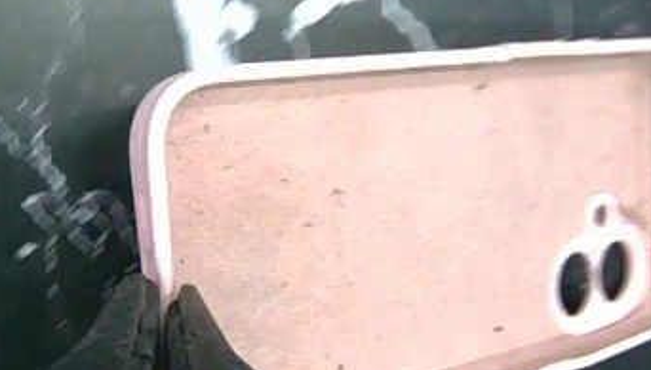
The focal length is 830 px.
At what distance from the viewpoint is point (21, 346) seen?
0.614ft

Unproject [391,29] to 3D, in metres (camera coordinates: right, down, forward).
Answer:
(0.015, -0.038, 0.208)

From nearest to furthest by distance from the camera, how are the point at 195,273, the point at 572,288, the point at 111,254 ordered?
the point at 195,273 < the point at 111,254 < the point at 572,288

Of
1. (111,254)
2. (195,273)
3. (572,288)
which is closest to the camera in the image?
(195,273)

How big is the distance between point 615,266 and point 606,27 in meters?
0.062

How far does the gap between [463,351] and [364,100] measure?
6.9cm

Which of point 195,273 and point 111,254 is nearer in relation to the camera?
point 195,273

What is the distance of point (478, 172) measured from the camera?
204mm

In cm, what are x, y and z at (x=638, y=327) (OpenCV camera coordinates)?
(8.1, 3.8, 23.4)

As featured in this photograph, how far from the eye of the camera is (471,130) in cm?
20.2

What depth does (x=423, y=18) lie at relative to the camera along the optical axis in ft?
0.691

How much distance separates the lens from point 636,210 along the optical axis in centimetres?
23.4

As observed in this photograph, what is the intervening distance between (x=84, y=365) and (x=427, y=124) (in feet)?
0.377

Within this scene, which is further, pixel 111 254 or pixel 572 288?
pixel 572 288

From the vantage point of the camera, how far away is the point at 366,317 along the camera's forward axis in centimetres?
19.1

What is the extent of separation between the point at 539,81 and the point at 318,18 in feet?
0.183

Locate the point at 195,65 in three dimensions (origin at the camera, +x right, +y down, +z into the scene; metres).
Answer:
(-0.031, -0.028, 0.193)

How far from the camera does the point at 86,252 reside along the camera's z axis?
0.622 ft

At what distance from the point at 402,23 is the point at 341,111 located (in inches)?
1.60

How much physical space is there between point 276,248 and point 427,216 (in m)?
0.041

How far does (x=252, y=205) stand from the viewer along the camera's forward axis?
16.8 centimetres

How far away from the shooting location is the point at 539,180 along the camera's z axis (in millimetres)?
215
